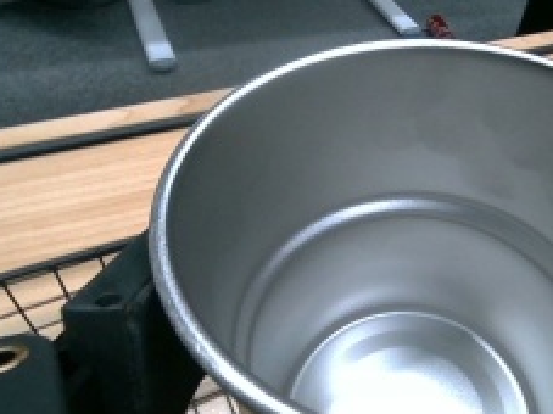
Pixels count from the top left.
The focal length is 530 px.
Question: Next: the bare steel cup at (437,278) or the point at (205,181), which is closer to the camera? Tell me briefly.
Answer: Closer: the point at (205,181)

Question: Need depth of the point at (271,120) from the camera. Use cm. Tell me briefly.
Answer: Somewhere near 9.3 centimetres.

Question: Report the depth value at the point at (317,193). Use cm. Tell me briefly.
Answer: Looks like 10.5 centimetres.

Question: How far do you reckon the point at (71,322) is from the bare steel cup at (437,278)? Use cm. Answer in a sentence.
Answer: I get 7.9 centimetres.

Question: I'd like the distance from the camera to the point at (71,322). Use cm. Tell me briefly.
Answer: 7.1 centimetres from the camera.

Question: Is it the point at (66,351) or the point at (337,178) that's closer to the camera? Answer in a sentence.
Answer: Pretty sure it's the point at (66,351).

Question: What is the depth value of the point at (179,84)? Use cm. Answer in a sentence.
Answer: I'd estimate 142.6 centimetres.

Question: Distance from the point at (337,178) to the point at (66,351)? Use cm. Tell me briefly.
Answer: ~5.6 centimetres

